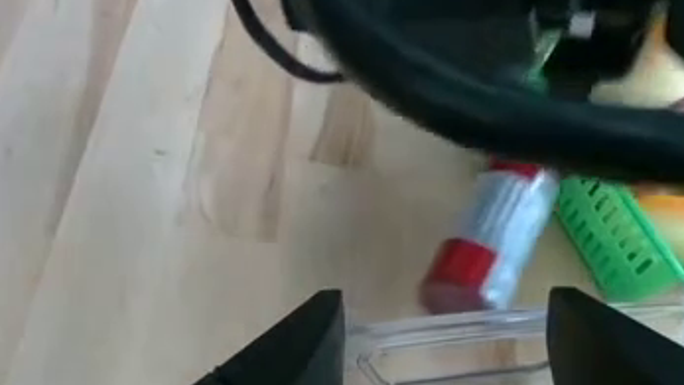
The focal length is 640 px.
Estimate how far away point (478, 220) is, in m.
0.253
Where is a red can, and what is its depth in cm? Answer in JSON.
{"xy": [483, 255], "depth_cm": 24.1}
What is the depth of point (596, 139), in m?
0.070
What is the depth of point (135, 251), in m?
0.262
